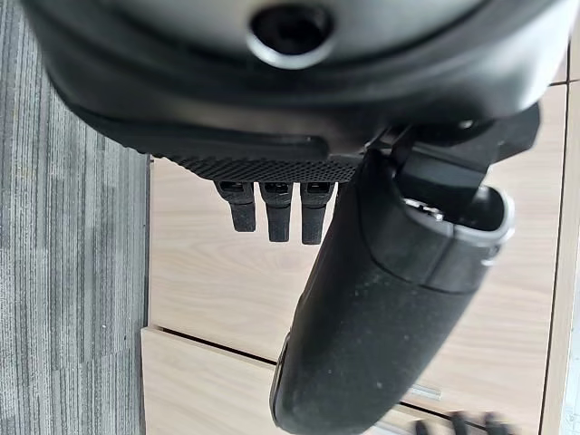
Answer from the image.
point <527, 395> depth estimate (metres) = 0.324
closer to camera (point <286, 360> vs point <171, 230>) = point <286, 360>
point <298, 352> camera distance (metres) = 0.078
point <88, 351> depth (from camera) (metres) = 0.588
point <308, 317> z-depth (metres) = 0.074
